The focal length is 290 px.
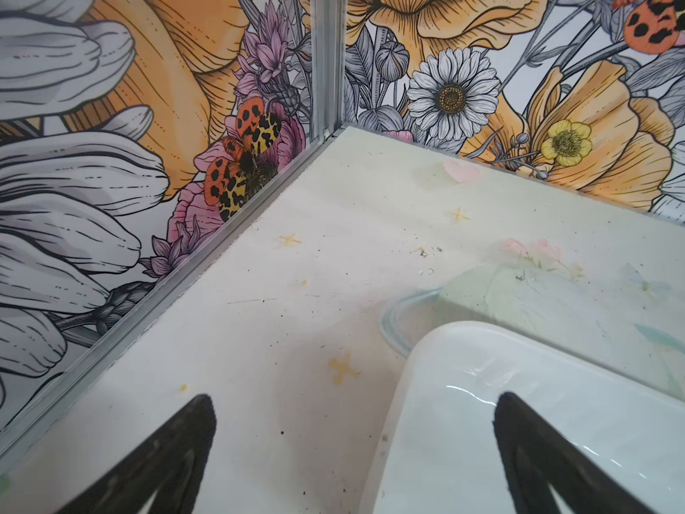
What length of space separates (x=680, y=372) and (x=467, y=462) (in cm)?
20.6

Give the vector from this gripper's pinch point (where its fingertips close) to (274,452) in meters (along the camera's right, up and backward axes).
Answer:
(-0.046, -0.067, -0.092)

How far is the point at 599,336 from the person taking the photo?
0.800 feet

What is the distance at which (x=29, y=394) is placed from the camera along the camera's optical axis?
241 mm

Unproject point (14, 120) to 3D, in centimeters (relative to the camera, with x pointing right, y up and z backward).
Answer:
(-19.5, 7.7, -17.9)

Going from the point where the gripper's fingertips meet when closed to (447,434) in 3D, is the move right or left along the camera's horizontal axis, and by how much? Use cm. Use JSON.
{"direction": "right", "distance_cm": 6.6}

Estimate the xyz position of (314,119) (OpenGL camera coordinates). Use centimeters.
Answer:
(-4.8, 21.9, -48.8)

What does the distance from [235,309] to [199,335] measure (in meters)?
0.03

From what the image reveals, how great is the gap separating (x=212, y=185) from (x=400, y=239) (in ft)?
0.72

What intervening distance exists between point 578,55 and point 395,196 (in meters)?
0.26

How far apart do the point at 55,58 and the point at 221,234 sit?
7.99 inches

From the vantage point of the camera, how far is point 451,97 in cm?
41.2

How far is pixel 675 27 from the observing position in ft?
0.90

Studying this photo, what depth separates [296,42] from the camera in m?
0.38

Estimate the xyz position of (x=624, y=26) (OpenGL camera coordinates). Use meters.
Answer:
(0.304, 0.232, -0.289)

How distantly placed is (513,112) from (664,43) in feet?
0.48

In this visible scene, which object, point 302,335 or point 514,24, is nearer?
point 302,335

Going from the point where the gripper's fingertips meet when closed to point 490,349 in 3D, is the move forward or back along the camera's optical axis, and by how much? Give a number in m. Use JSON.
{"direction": "forward", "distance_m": 0.077}

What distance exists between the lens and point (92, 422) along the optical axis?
0.20 meters

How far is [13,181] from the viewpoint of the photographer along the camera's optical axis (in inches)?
7.42

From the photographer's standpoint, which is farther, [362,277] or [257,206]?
[257,206]

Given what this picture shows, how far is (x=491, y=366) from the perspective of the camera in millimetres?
181

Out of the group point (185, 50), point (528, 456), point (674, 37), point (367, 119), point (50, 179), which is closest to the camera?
point (528, 456)

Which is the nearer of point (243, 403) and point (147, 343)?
point (243, 403)

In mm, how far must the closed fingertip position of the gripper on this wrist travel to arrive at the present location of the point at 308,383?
127

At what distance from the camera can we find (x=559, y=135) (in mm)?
378

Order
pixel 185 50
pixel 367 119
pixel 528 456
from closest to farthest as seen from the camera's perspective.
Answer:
pixel 528 456
pixel 185 50
pixel 367 119
